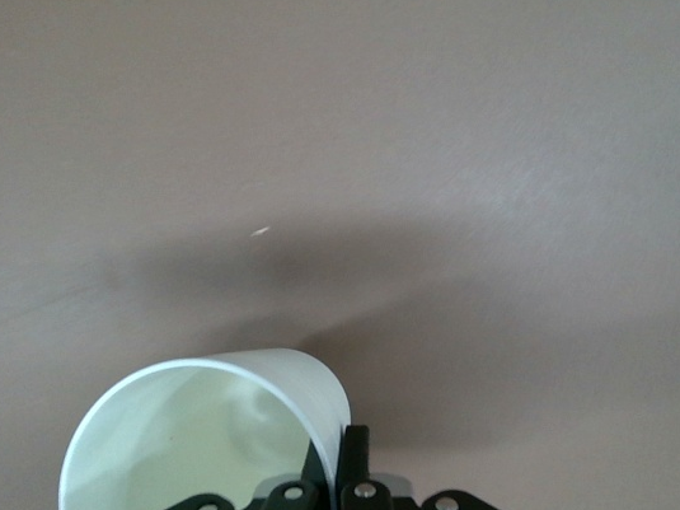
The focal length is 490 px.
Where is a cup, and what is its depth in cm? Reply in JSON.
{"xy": [215, 424], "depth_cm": 20.4}
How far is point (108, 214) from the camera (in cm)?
23.1
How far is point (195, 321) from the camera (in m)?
0.232
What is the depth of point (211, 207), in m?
0.227
